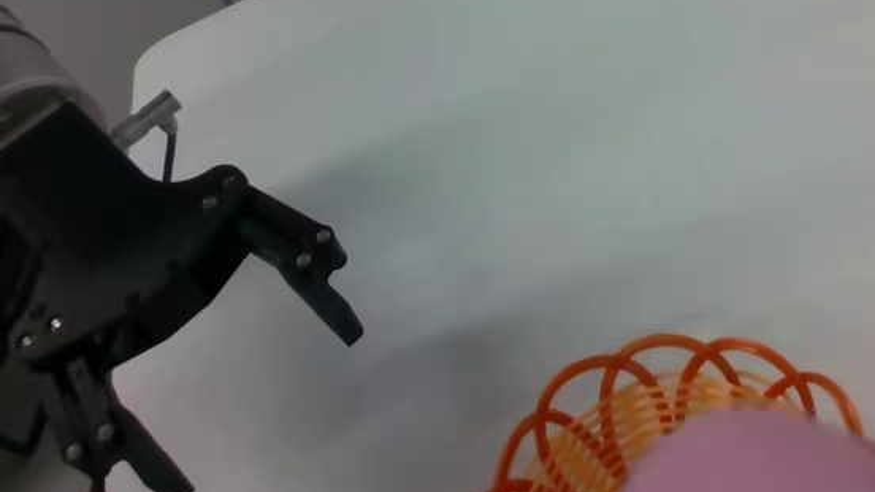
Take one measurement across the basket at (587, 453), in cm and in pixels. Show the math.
Real span ≈ 9.7 cm
Opposite edges: (497, 465), (799, 371)
Apparent span = √((799 - 497)² + (465 - 371)²) = 316 px
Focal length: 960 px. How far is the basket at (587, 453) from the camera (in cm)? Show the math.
Distance = focal length · real span / apparent span = 960 · 9.7 / 316 = 29.5 cm
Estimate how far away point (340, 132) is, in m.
0.54
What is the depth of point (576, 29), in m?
0.54
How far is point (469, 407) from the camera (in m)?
0.37
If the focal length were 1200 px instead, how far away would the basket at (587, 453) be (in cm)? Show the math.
Distance = focal length · real span / apparent span = 1200 · 9.7 / 316 = 36.8 cm
